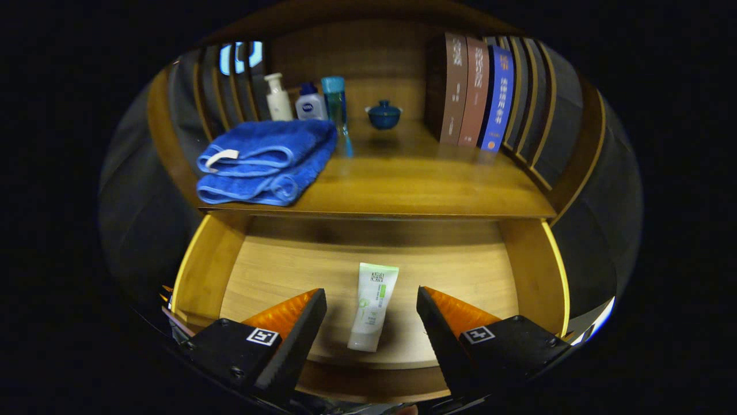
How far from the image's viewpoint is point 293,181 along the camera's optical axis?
18.6 cm

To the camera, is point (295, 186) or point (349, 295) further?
point (349, 295)

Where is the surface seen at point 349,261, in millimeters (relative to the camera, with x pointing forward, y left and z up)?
(270, 35, -78)

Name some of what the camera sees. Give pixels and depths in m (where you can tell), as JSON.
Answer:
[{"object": "small cream bottle", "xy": [278, 98], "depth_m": 0.254}, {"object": "folded blue towel", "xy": [268, 161], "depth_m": 0.182}, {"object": "drawer", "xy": [207, 271]}, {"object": "tall clear blue bottle", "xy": [336, 109]}, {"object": "single tube", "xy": [373, 305], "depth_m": 0.213}, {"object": "small dark blue lidded pot", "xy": [384, 114], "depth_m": 0.298}]

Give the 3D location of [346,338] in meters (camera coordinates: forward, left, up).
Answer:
(0.194, 0.034, -0.185)

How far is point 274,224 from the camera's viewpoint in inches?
12.64

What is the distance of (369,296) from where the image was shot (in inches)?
8.74

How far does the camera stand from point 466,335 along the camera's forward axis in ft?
0.199

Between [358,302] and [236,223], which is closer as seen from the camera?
[358,302]

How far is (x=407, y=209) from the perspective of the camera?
18.7 centimetres

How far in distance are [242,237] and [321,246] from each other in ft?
0.540

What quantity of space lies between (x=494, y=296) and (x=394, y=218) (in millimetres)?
210

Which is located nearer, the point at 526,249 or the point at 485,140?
the point at 526,249

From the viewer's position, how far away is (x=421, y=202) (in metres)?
0.195

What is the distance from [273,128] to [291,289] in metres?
0.276

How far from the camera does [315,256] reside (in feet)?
0.912

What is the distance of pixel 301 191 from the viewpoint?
0.664ft

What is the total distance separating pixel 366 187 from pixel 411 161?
0.091m
